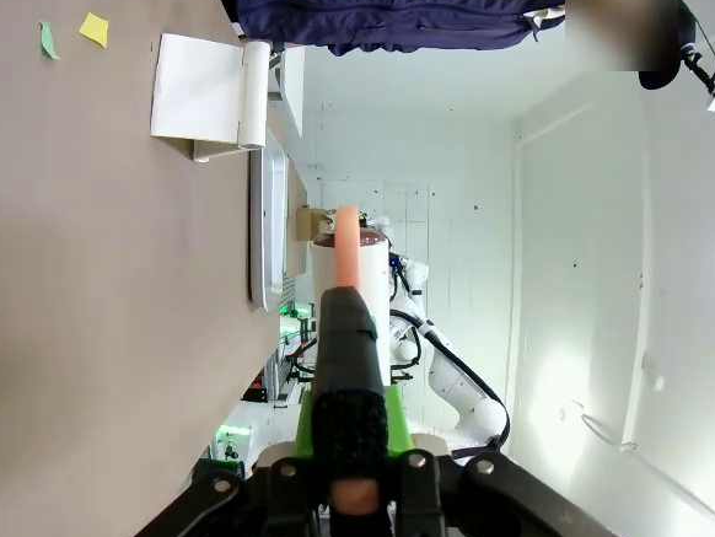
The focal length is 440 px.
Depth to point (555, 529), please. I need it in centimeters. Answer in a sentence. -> Point (555, 529) appears at a camera distance of 7.4 cm.
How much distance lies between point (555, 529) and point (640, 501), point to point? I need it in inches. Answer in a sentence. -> As the crow flies, point (555, 529) to point (640, 501) is 103.3 in.
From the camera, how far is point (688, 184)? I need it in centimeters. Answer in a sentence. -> The camera is separated from point (688, 184) by 173.0 cm.
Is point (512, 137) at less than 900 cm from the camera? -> yes
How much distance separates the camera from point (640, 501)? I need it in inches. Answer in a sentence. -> Point (640, 501) appears at a camera distance of 72.4 in.
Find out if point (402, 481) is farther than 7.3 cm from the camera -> yes
